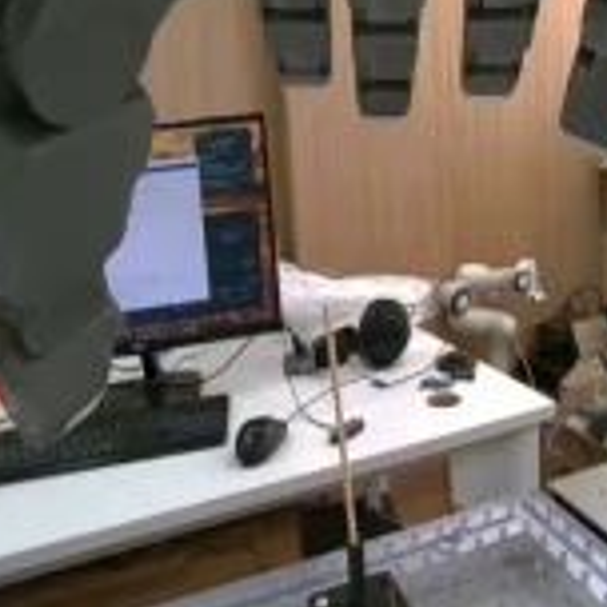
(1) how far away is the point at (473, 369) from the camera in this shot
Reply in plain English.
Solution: Looking through the camera, the point at (473, 369) is about 0.99 m away.
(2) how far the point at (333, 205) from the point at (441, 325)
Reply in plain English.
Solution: The real-world distance between the point at (333, 205) and the point at (441, 325) is approximately 0.73 m.
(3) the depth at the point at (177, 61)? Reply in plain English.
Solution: The point at (177, 61) sits 2.55 m from the camera.
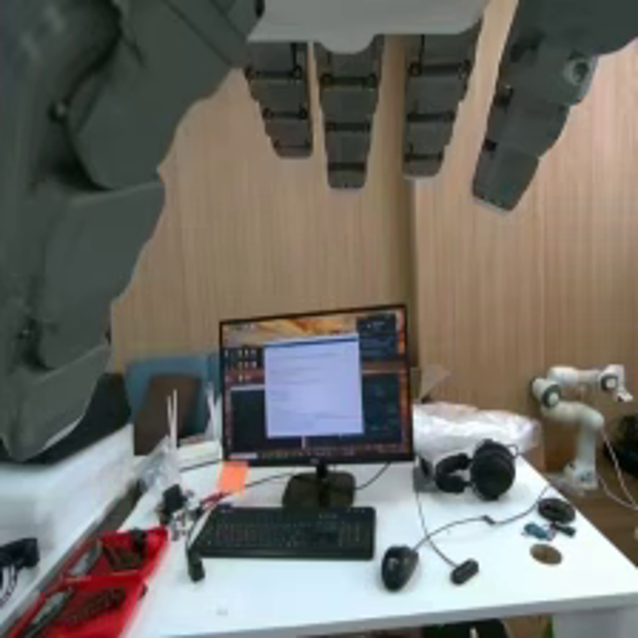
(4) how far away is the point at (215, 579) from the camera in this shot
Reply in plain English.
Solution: Looking through the camera, the point at (215, 579) is about 0.83 m away.
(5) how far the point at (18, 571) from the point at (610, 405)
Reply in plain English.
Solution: The real-world distance between the point at (18, 571) and the point at (610, 405) is approximately 3.18 m.
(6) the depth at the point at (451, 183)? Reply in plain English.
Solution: The point at (451, 183) sits 2.44 m from the camera.
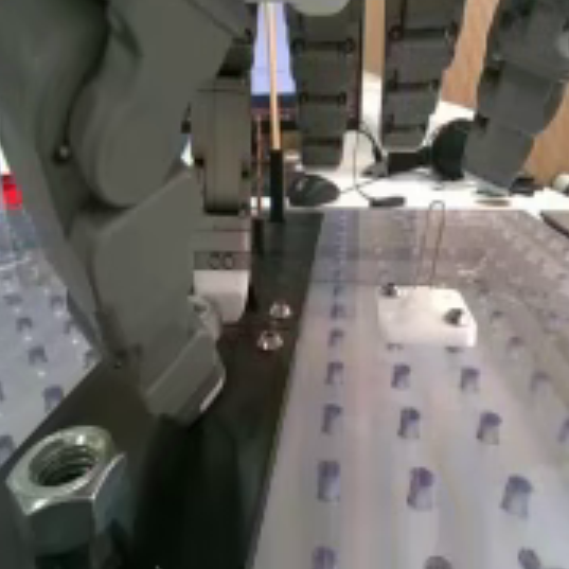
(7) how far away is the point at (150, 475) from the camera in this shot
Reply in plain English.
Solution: Looking through the camera, the point at (150, 475) is about 0.11 m away.
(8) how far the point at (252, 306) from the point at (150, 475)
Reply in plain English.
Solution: The real-world distance between the point at (252, 306) and the point at (150, 475) is approximately 0.09 m.
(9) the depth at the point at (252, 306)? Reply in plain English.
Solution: The point at (252, 306) sits 0.19 m from the camera.
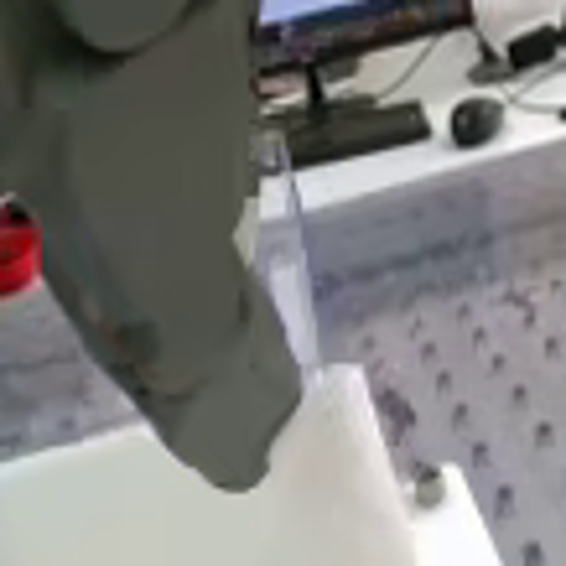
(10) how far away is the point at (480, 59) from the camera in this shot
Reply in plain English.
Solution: Looking through the camera, the point at (480, 59) is about 1.23 m away.
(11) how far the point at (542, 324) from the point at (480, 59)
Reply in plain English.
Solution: The real-world distance between the point at (542, 324) and the point at (480, 59) is approximately 1.00 m.
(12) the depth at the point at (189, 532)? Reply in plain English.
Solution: The point at (189, 532) sits 0.20 m from the camera.
